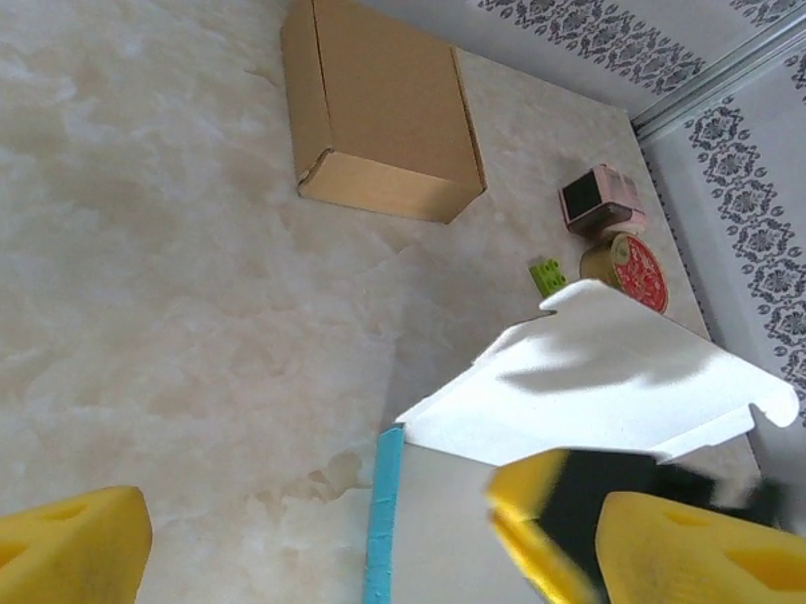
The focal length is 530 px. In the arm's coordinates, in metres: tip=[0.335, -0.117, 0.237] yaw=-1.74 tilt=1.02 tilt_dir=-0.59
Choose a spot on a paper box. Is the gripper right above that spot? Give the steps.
Paper box: pixel (602, 374)
Spot straight below the gripper: (127, 547)
Gap right in the image ≈ 0.210 m
Gap up in the image ≈ 0.094 m
Image right, in the arm's axes = (cos(yaw), sin(yaw)) = (cos(-1.74), sin(-1.74)) = (-0.168, -0.986)
Image up, in the arm's axes = (-sin(yaw), cos(yaw)) = (0.986, -0.168)
Move = gap right · image right + gap up · image up = 0.210 · (-0.168, -0.986) + 0.094 · (0.986, -0.168) = (0.057, -0.223) m
Target = tip + move = (0.335, -0.117) + (0.057, -0.223) = (0.392, -0.340) m
Length of the move = √(0.057² + (-0.223)²) = 0.230 m
Lined up (within 0.02 m)? 0.230 ≥ 0.02, so no
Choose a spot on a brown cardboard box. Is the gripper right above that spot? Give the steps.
Brown cardboard box: pixel (380, 119)
Spot straight below the gripper: (127, 547)
Gap right in the image ≈ 0.109 m
Gap up in the image ≈ 0.298 m
Image right, in the arm's axes = (cos(yaw), sin(yaw)) = (cos(-1.74), sin(-1.74)) = (-0.168, -0.986)
Image up, in the arm's axes = (-sin(yaw), cos(yaw)) = (0.986, -0.168)
Move = gap right · image right + gap up · image up = 0.109 · (-0.168, -0.986) + 0.298 · (0.986, -0.168) = (0.276, -0.158) m
Target = tip + move = (0.335, -0.117) + (0.276, -0.158) = (0.611, -0.275) m
Length of the move = √(0.276² + (-0.158)²) = 0.318 m
Lined up (within 0.02 m)? 0.318 ≥ 0.02, so no
